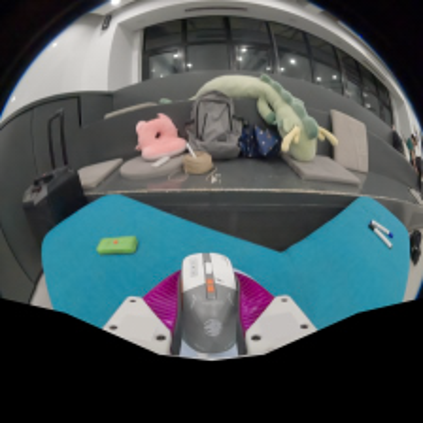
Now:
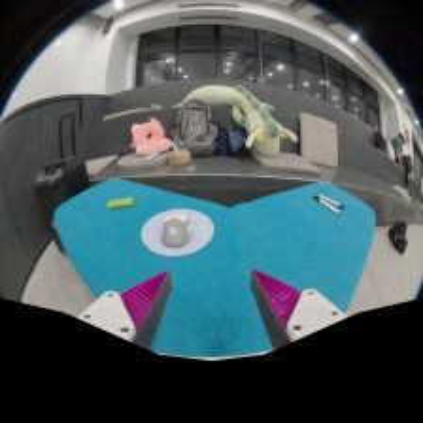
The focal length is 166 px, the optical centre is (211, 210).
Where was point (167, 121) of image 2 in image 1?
[179, 117]
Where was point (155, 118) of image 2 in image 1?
[165, 113]
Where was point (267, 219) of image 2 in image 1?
[332, 275]
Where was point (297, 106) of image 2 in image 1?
[321, 102]
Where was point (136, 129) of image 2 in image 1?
[142, 127]
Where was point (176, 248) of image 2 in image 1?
[212, 349]
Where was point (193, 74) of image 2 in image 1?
[204, 67]
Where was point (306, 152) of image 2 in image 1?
[340, 155]
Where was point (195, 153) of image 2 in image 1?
[216, 157]
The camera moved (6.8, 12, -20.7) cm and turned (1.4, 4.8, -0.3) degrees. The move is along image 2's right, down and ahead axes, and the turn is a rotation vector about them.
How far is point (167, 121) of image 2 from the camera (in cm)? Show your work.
Match in image 1: (179, 117)
Lens distortion: too large to triangulate
Depth by eye: about 117.6 cm
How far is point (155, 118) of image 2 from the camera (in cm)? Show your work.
Match in image 1: (165, 113)
Lens distortion: too large to triangulate
Depth by eye: about 114.9 cm
